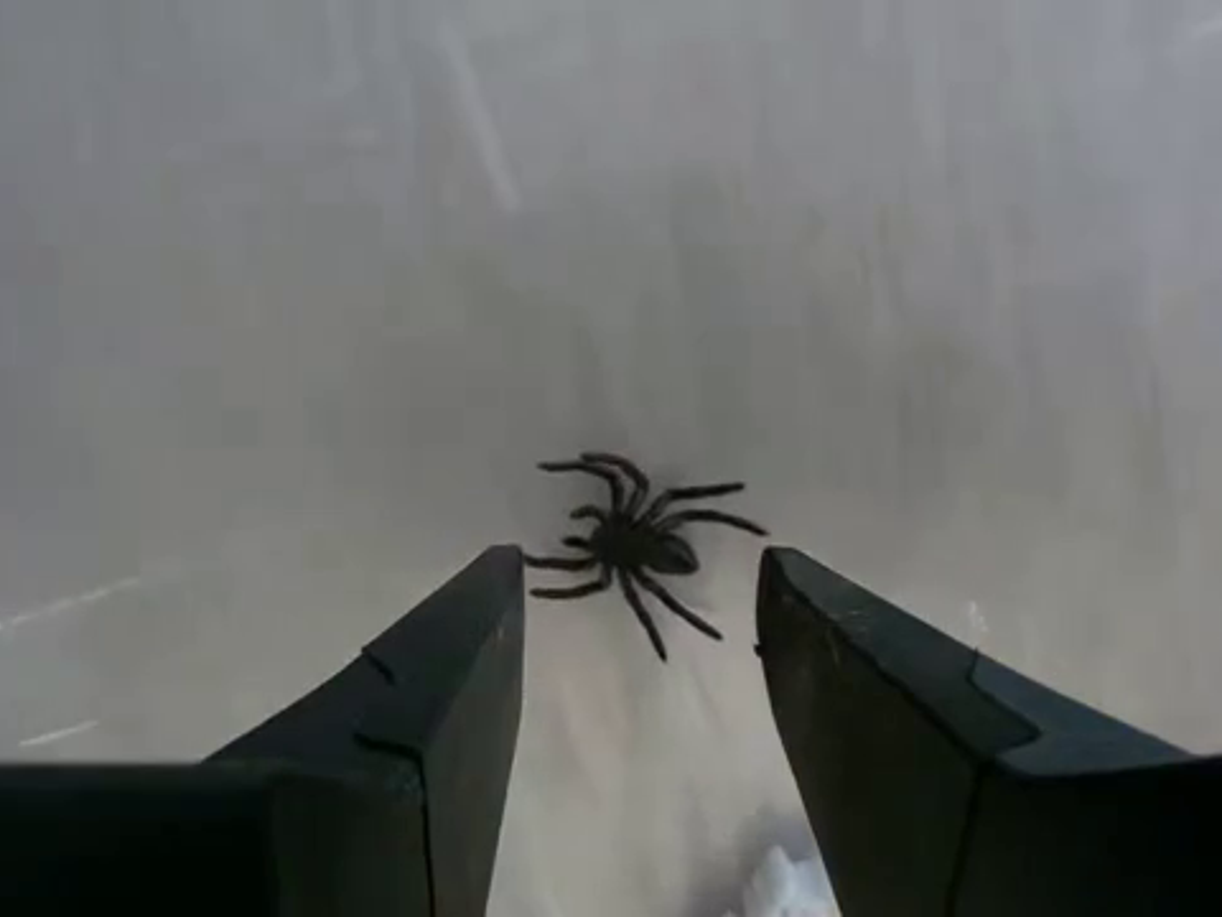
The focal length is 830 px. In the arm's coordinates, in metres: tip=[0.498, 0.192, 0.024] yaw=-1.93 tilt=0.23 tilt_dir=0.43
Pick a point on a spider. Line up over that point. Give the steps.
Spider: pixel (635, 546)
Going straight down, the gripper lands at: (670, 560)
Error right in the picture ~ -0.005 m
Error up in the picture ~ 0.002 m
Picture right, in the arm's axes = (cos(yaw), sin(yaw)) = (cos(-1.93), sin(-1.93)) = (-0.352, -0.936)
Picture up, in the arm's axes = (-sin(yaw), cos(yaw)) = (0.936, -0.352)
Move = error right * picture right + error up * picture up = -0.005 * (-0.352, -0.936) + 0.002 * (0.936, -0.352) = (0.004, 0.004) m
Target = tip + move = (0.498, 0.192) + (0.004, 0.004) = (0.502, 0.196) m
Length of the move = sqrt(0.004**2 + 0.004**2) = 0.006 m
Lined up before moving (within 0.02 m)? 0.006 < 0.02, so yes
